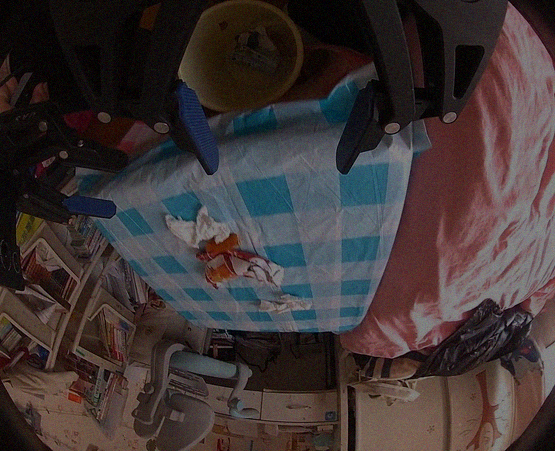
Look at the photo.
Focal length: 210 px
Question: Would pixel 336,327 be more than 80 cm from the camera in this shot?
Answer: No

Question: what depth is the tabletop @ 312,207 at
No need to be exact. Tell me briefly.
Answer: I'd say 25 cm.

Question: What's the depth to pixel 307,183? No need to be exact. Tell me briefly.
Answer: About 22 cm from the camera.

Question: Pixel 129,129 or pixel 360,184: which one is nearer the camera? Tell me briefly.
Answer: That would be pixel 360,184.

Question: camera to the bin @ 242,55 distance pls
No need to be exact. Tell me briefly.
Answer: 40 cm, roughly.

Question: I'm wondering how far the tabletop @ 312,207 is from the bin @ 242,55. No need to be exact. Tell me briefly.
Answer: It's about 45 cm.

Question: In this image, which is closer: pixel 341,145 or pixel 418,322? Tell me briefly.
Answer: Should be pixel 341,145.

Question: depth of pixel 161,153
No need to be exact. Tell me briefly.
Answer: The camera is 25 cm from pixel 161,153.

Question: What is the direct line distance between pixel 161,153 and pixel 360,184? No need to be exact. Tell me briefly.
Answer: Estimated: 25 cm.

